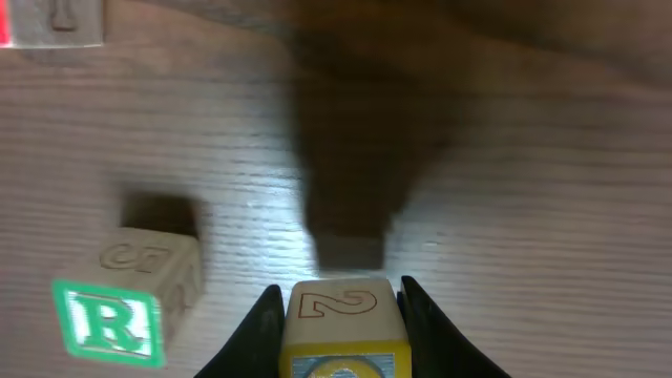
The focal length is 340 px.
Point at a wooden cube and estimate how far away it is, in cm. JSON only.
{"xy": [343, 337], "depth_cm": 7.5}
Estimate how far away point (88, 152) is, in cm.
11.1
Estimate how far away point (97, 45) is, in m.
0.095
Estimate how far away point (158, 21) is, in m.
0.095
